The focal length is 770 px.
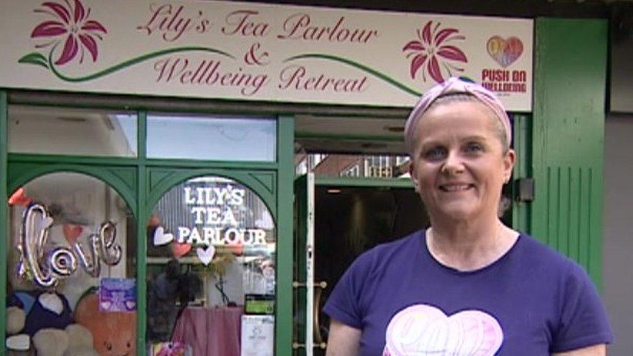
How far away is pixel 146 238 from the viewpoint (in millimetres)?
4895

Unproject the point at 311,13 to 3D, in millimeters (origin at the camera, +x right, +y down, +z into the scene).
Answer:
(-31, -1055, 4934)

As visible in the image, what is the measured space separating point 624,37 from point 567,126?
0.71 m

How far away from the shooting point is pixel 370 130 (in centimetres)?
568

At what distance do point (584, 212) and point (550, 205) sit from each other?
24 centimetres

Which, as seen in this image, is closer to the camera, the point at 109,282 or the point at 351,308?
the point at 351,308

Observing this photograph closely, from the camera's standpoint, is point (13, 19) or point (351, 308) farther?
point (13, 19)

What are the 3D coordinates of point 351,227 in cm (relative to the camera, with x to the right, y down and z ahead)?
(40, 57, 881)

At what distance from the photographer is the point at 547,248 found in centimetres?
153

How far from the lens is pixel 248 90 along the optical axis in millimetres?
4871

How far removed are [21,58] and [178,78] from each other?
0.93 m

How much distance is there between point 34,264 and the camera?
478cm

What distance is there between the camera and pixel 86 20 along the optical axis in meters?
4.71

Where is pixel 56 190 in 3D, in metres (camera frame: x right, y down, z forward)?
(-1.63, 0.08, 4.83)

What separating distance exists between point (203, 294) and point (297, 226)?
78 centimetres

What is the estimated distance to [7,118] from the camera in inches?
183

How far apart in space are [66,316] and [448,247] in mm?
3843

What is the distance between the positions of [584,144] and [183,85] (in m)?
2.68

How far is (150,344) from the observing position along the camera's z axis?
493 cm

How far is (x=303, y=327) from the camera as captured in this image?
16.8ft
